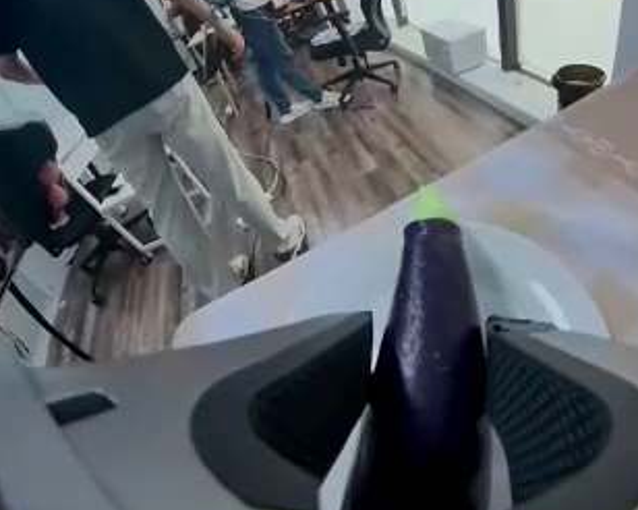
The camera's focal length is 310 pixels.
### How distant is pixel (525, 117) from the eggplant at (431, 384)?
Roughly 182.9 cm in a straight line.

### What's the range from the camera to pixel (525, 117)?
Depth: 134.3 cm.

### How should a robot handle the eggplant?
Hold it around the body with gentle, even pressure so its skin isn't bruised.

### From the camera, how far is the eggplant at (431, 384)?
About 10.1 cm from the camera.

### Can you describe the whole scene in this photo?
A gripper is in the foreground at a light-coloured table with a pale plate, and a dark purple eggplant with a green tip is between its jaws. Beyond the table is a room with a wood-look floor, office chairs and people standing. Bright windows are at the upper right.

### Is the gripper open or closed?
Partly closed, around an object

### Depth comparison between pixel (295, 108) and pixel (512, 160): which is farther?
Pixel (295, 108), by depth.

